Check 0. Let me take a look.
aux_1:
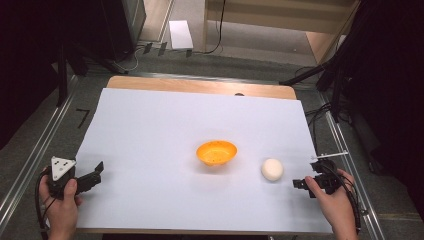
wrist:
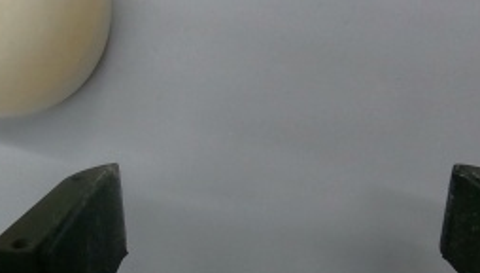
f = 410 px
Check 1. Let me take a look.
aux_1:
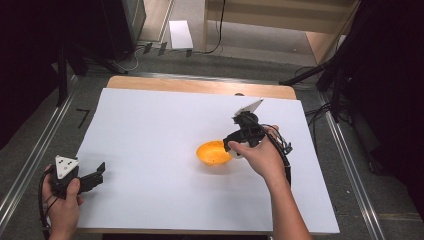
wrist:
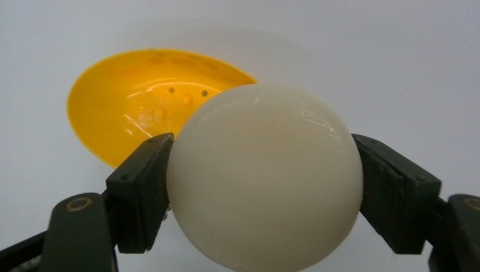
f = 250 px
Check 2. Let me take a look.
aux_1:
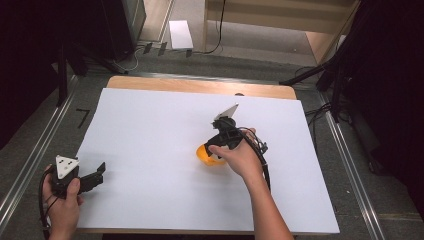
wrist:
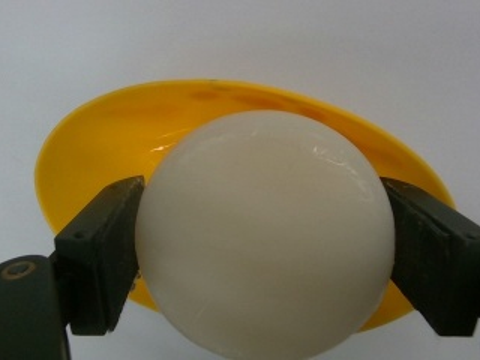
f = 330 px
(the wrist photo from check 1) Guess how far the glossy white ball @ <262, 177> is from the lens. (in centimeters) 7.9
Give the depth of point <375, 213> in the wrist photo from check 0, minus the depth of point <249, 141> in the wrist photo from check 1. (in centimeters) 4.0
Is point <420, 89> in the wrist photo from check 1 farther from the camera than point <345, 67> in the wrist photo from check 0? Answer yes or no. Yes
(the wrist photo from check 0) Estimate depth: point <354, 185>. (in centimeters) 12.1
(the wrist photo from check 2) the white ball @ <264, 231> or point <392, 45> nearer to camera white ball @ <264, 231>
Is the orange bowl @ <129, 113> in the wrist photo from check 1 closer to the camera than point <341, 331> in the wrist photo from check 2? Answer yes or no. No
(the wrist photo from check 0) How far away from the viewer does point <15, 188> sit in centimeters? 13.1
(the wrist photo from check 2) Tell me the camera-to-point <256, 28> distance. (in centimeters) 13.8
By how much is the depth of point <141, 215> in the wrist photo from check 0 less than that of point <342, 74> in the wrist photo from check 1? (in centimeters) 4.9
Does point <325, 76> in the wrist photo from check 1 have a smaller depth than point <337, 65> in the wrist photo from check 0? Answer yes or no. No
